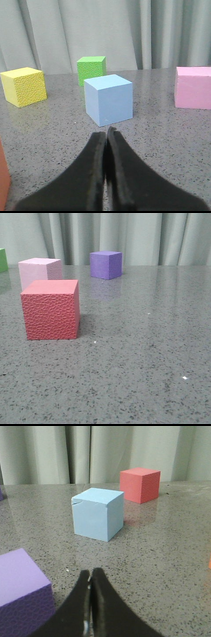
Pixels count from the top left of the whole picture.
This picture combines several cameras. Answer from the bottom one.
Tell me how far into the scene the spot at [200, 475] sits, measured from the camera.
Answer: 644 millimeters, roughly.
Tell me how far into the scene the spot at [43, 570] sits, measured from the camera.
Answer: 260 millimeters, roughly.
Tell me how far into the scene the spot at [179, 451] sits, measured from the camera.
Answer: 591 millimeters, roughly.
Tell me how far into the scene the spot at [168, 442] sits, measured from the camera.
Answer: 575 millimeters, roughly.
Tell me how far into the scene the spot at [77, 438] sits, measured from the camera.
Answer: 563 millimeters, roughly.
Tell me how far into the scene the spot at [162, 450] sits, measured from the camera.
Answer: 588 millimeters, roughly.
